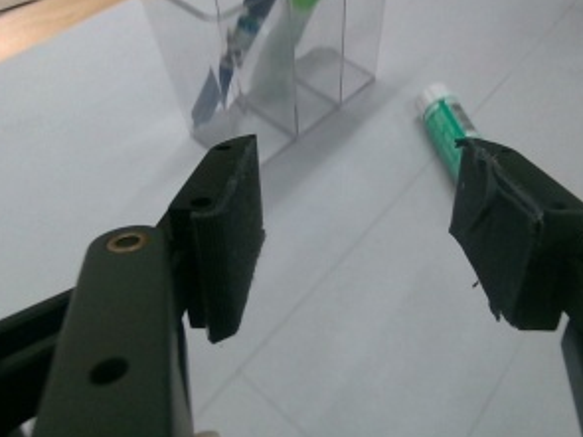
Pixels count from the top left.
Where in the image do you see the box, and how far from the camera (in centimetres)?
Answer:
[257, 54], 20.2 centimeters
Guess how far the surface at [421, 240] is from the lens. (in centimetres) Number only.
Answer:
22.6
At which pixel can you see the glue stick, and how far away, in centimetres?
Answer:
[445, 121], 24.2 centimeters
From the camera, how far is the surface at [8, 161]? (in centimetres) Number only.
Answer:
27.8
